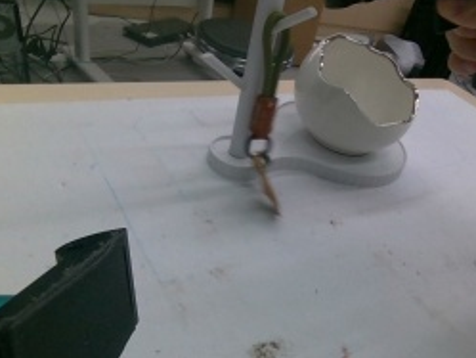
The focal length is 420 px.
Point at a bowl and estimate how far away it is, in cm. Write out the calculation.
Location: (354, 108)
Endpoints: (309, 53), (397, 141)
Span in pixels = √((397 − 309)² + (141 − 53)²) = 124 px
Physical span ≈ 12.8 cm
Depth = focal length × physical span / span in pixels = 420 × 12.8 / 124 = 43.4 cm
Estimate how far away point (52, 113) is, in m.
0.407
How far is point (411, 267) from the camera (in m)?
0.373
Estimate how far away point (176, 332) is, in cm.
26.5
